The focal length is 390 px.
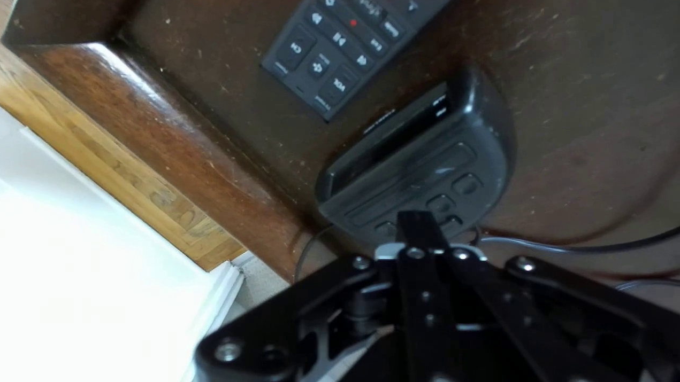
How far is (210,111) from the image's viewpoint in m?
0.23

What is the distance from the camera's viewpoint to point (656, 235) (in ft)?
0.70

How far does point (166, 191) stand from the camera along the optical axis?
4.213 feet

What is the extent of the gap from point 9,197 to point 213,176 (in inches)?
49.45

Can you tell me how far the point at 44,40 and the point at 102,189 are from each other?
1327mm

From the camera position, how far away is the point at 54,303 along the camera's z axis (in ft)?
3.58

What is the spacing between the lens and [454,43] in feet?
0.58

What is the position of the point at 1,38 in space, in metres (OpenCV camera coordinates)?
(-0.163, -0.074, 0.190)

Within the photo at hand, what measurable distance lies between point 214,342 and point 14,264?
1308 mm

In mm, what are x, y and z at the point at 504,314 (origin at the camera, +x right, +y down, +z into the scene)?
(38, 29, 91)

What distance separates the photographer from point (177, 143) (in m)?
0.22

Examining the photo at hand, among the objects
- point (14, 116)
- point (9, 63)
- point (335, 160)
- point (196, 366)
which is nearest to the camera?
point (196, 366)

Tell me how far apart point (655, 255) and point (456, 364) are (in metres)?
0.21

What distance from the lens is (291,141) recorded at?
8.89 inches

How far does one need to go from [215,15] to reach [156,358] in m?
1.29

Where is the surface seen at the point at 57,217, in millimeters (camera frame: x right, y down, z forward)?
(-859, 81, 1197)

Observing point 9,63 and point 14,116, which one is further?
point 14,116

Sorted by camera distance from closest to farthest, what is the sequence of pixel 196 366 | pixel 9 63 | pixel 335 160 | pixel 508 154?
1. pixel 196 366
2. pixel 508 154
3. pixel 335 160
4. pixel 9 63

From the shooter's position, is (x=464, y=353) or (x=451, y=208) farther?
(x=451, y=208)

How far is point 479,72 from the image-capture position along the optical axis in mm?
171

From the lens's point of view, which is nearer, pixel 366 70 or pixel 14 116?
pixel 366 70

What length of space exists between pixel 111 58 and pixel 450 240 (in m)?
0.22

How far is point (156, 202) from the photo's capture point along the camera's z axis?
4.331 feet
